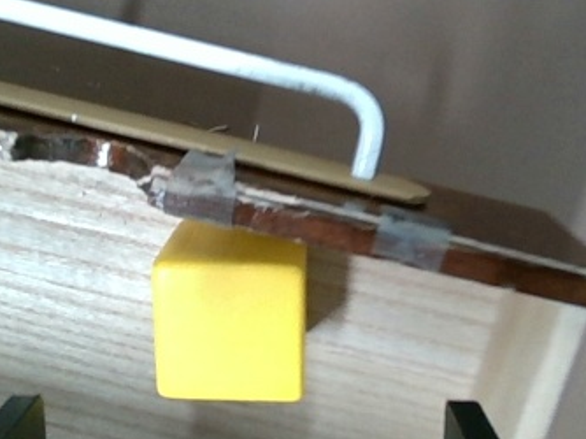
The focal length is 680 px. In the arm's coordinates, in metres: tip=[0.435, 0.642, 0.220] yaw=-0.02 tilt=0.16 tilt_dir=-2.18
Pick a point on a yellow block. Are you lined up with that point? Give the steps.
Yellow block: pixel (227, 285)
Where the gripper would land: (275, 311)
Error right in the image ~ -0.015 m
Error up in the image ~ 0.009 m
Image right, in the arm's axes = (cos(yaw), sin(yaw)) = (cos(-0.02), sin(-0.02)) = (1.000, -0.020)
Image up, in the arm's axes = (-sin(yaw), cos(yaw)) = (0.020, 1.000)
Move = error right * image right + error up * image up = -0.015 * (1.000, -0.020) + 0.009 * (0.020, 1.000) = (-0.015, 0.009) m
Goal = tip + move = (0.435, 0.642) + (-0.015, 0.009) = (0.420, 0.651) m
Length of the move = sqrt((-0.015)**2 + 0.009**2) = 0.017 m
Lined up (within 0.02 m)? 0.017 < 0.02, so yes
